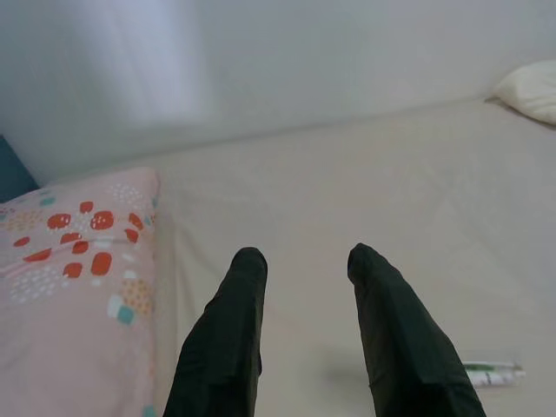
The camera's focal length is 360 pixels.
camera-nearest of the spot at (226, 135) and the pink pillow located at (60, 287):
the pink pillow located at (60, 287)
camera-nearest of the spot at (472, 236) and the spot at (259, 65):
the spot at (472, 236)
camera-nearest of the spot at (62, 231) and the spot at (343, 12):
the spot at (62, 231)
